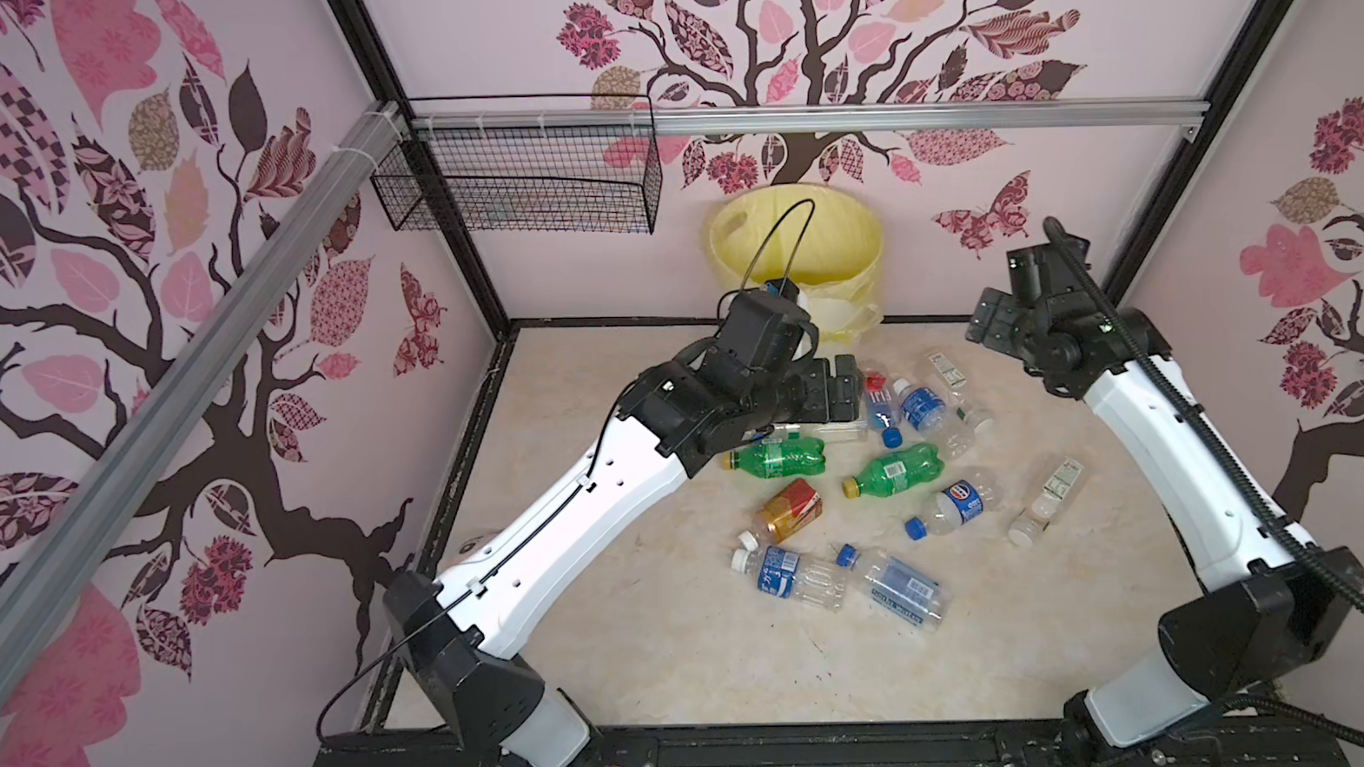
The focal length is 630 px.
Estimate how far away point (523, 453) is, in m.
1.047
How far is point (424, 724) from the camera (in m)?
0.796
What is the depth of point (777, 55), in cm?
89.2
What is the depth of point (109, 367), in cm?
53.1
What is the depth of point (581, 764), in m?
0.647
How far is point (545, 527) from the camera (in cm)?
43.7
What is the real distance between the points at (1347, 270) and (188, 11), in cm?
126.6
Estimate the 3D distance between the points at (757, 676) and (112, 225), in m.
0.805
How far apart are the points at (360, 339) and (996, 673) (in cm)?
95.9
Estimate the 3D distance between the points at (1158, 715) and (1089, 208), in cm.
85.2
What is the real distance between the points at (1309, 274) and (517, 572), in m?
0.961
